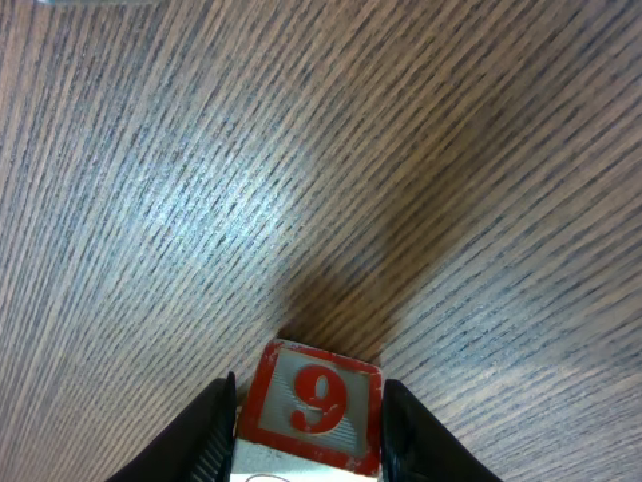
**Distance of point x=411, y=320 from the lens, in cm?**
Point x=411, y=320 is at a depth of 10.0 cm.

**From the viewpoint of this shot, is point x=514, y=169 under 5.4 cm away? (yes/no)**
no

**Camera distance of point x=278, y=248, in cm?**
Point x=278, y=248 appears at a camera distance of 9.7 cm.

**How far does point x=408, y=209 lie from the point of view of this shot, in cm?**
Seen from the camera, point x=408, y=209 lies at a depth of 8.7 cm.

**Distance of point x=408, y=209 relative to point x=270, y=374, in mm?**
The straight-line distance between point x=270, y=374 and point x=408, y=209 is 47 mm.

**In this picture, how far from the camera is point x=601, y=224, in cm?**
Point x=601, y=224 appears at a camera distance of 8.1 cm.

